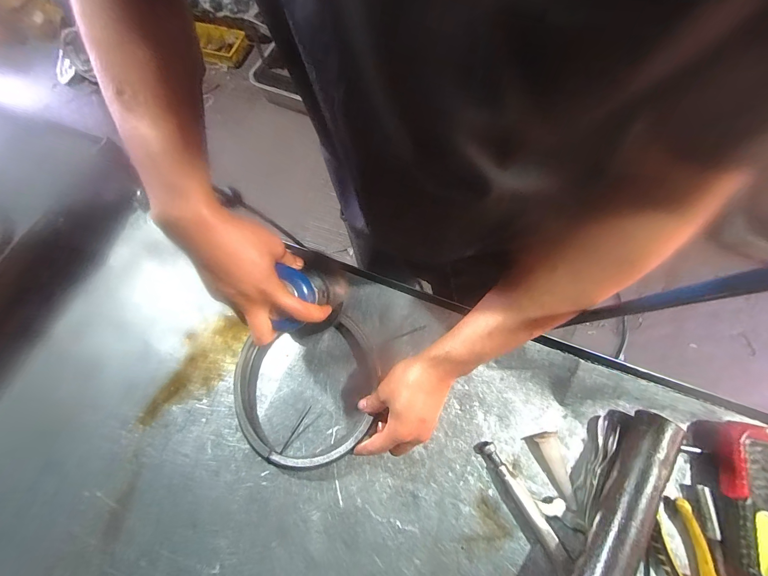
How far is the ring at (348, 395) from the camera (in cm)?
43.2
